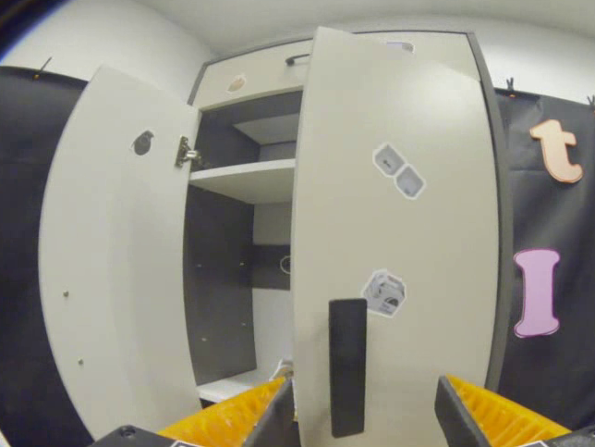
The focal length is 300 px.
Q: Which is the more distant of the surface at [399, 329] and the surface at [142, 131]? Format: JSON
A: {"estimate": "surface at [142, 131]"}
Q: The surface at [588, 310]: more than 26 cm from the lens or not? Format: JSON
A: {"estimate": true}
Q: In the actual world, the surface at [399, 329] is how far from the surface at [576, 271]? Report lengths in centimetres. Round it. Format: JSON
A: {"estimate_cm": 81}
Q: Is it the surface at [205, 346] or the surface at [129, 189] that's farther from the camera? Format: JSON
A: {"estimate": "surface at [205, 346]"}
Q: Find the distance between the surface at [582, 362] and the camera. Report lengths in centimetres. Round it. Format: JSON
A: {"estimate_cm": 52}
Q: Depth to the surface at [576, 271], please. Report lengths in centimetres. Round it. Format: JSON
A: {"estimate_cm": 60}
